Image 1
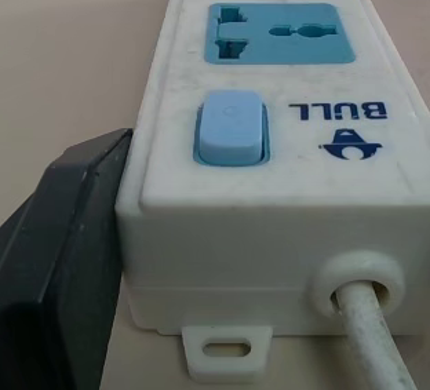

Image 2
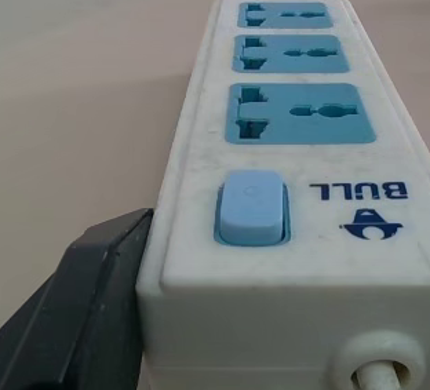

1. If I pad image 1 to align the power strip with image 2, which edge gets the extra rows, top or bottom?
Top
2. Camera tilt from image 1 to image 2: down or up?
Up
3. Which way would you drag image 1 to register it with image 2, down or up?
Down
